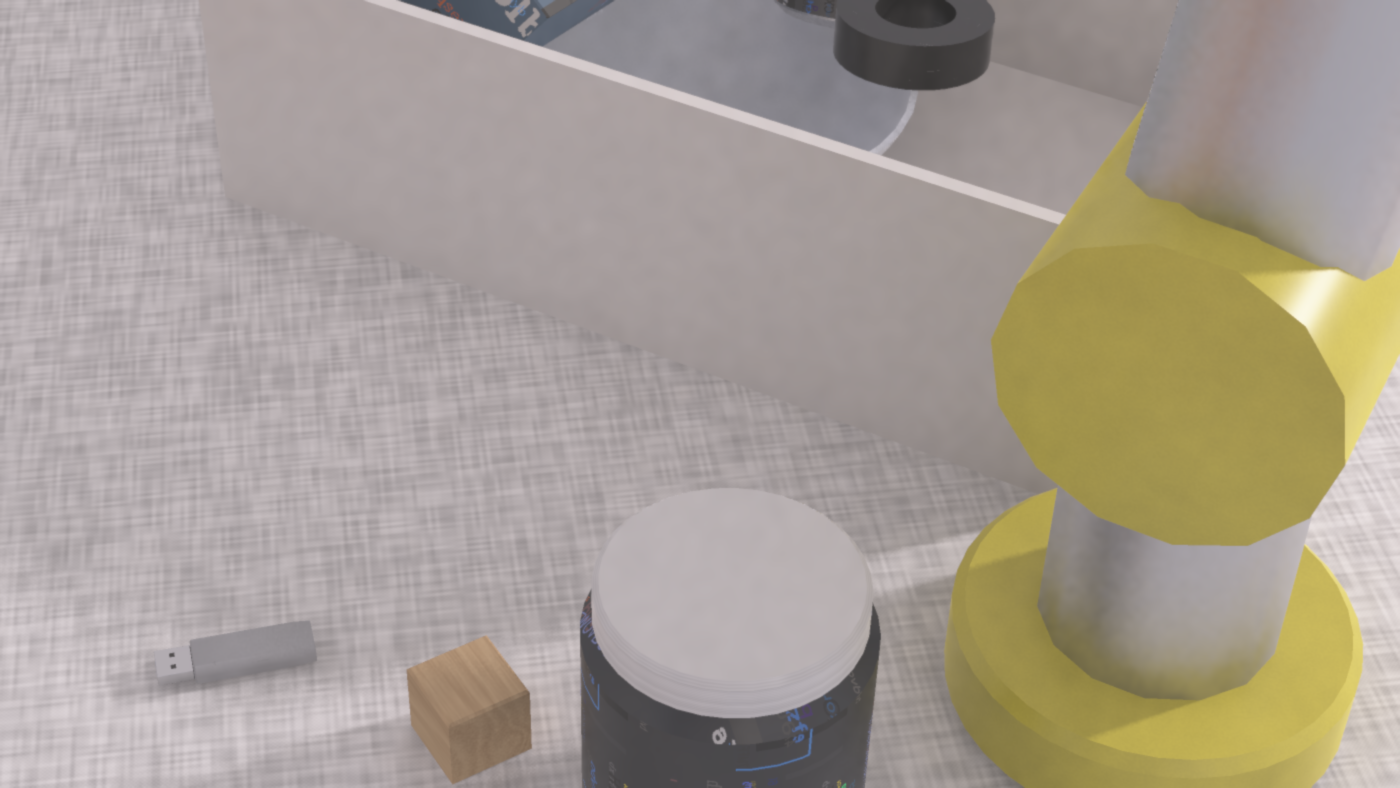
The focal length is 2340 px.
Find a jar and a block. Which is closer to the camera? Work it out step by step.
Jar: pixel (728, 648), depth: about 64.4 cm
Block: pixel (469, 709), depth: about 73.4 cm
Depths: 64.4 < 73.4
Answer: jar
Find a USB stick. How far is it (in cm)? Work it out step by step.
Pixel: (237, 654)
Edge pixels: (156, 668), (313, 640)
Size in the image = sqrt((313 - 156)^2 + (668 - 640)^2) = 159 px
Real size: about 5.2 cm
Distance from the camera = focal length * real size / size in the image = 2340 * 5.2 / 159 = 76.5 cm
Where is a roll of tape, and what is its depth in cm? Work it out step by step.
Pixel: (914, 41)
Edge pixels: (833, 45), (991, 45)
Size in the image = 991 - 833 = 158 px
Real size: about 6.1 cm
Distance from the camera = focal length * real size / size in the image = 2340 * 6.1 / 158 = 90.3 cm
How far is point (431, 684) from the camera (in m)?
0.741
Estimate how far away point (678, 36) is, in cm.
103.6
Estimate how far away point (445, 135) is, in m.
0.896
